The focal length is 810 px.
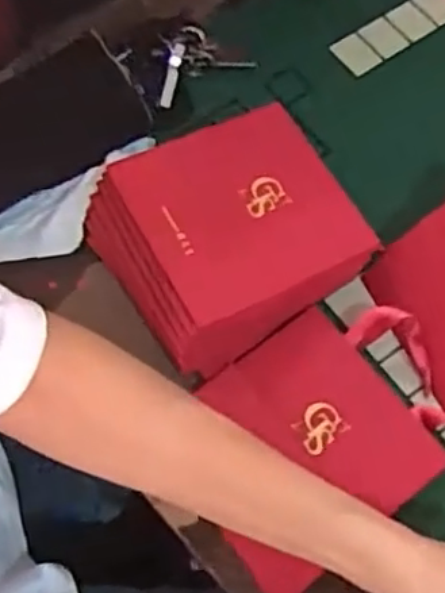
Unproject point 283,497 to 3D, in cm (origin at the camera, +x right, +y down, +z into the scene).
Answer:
(3.1, 9.9, 39.9)

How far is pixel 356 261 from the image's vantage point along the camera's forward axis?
538 mm

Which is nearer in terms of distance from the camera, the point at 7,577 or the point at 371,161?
the point at 7,577

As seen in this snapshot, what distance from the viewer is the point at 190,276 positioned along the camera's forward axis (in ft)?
1.752

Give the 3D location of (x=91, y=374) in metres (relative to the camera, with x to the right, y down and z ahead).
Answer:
(-0.063, 0.038, 0.403)

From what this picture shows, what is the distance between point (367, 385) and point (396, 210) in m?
0.181

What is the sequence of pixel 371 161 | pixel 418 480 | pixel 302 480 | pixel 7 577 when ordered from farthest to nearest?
pixel 371 161 → pixel 7 577 → pixel 418 480 → pixel 302 480

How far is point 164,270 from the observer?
0.540 m

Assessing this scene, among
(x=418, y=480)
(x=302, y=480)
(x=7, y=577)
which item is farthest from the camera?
(x=7, y=577)

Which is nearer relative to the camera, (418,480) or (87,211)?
(418,480)

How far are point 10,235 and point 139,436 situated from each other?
261mm

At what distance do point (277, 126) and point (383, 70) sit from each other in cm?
14.7

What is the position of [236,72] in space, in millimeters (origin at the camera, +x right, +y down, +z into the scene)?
(12, -182, 656)

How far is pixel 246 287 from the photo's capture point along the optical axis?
525 millimetres

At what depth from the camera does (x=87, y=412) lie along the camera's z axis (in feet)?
1.328

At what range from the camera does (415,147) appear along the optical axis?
649 mm

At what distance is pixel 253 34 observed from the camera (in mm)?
666

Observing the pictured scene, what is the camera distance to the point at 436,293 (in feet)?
1.738

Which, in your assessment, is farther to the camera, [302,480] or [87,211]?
[87,211]

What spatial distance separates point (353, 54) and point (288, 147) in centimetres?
15.0

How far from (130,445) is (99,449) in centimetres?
1.8

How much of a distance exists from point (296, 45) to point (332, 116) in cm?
6.5

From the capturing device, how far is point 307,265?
530 millimetres
